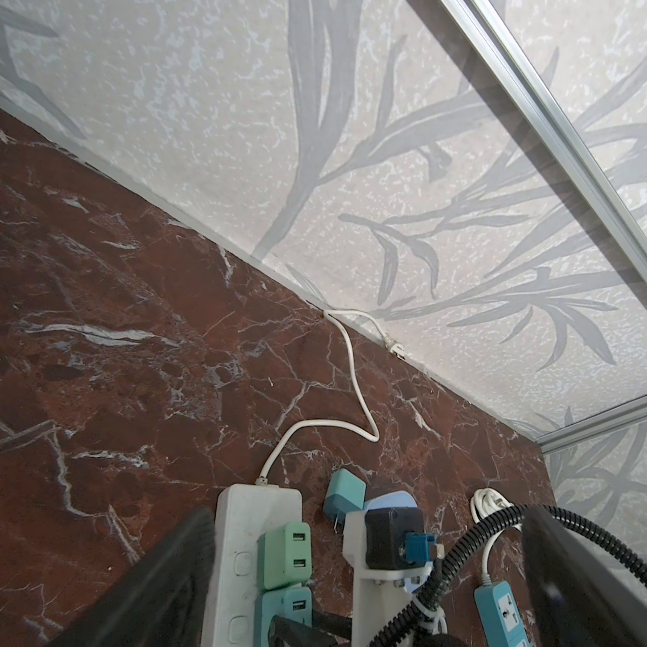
Operator: What does the green charger near (285, 544) measure across? Report lengths in cm. Number only.
Robot: 4.3
Operator: Please report the distance between the lens and the green charger near (285, 544). Report lengths in cm. Number only.
Robot: 29.6
